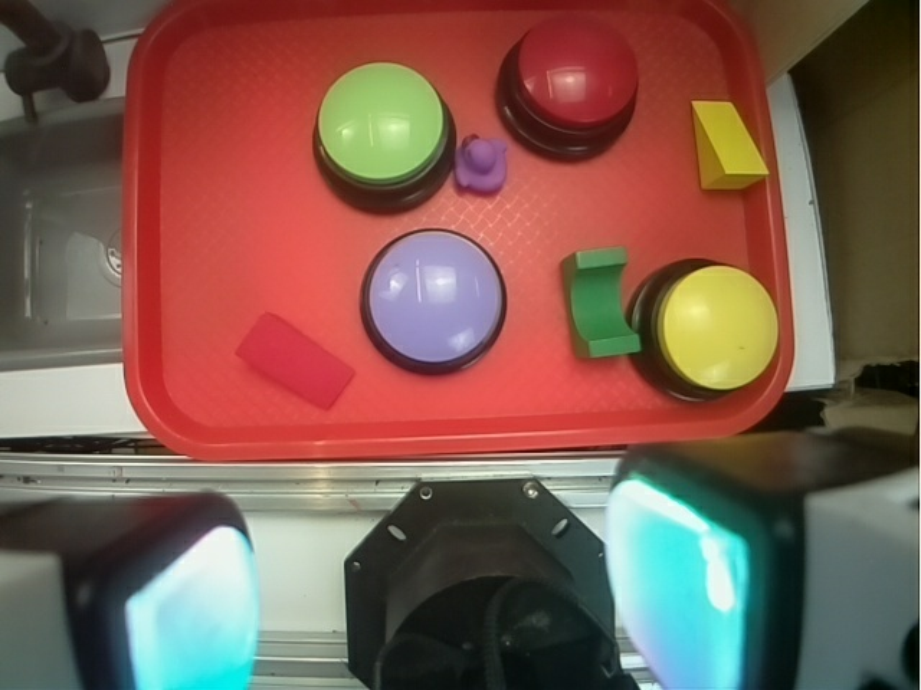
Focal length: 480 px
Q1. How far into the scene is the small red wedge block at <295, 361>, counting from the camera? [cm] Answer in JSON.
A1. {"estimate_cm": 27.4}

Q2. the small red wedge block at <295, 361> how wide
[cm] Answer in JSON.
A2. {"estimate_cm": 3.2}

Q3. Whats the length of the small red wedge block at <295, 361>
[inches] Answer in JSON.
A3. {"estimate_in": 2.5}

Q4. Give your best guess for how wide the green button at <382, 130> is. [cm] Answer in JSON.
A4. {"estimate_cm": 7.2}

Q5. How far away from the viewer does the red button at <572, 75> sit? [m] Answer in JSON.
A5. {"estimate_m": 0.258}

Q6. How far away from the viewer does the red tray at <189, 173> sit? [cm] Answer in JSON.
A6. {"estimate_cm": 28.8}

